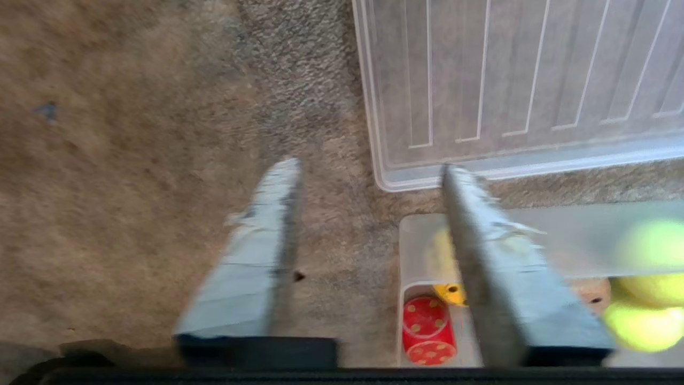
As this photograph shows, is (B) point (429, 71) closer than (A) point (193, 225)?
Yes

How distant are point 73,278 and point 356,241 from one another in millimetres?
294

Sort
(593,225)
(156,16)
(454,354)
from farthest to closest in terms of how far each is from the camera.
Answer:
(454,354) → (593,225) → (156,16)

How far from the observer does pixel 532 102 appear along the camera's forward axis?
233mm

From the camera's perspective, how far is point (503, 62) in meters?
0.219

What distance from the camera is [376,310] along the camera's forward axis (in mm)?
368

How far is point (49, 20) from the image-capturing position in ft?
0.690

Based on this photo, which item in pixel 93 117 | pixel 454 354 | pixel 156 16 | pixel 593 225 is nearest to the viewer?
pixel 156 16

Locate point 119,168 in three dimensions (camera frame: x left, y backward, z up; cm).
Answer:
(17.7, -27.0, 2.2)

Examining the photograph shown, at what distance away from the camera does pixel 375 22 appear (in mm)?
207

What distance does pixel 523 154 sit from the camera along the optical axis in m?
0.254

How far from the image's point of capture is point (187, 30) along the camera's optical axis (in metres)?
0.212

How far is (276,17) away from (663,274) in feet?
1.055

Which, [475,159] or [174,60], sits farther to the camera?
[475,159]

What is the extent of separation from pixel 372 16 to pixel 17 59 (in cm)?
23.3

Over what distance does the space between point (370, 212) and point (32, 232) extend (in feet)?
1.016

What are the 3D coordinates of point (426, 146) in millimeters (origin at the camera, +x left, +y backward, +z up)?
(-61, -253, 36)

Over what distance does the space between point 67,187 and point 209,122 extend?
0.473ft

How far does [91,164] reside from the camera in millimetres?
270

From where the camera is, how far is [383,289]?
0.347 metres

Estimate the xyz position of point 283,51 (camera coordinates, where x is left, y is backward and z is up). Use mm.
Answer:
(38, -219, 92)

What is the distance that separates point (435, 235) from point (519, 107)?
0.109 m
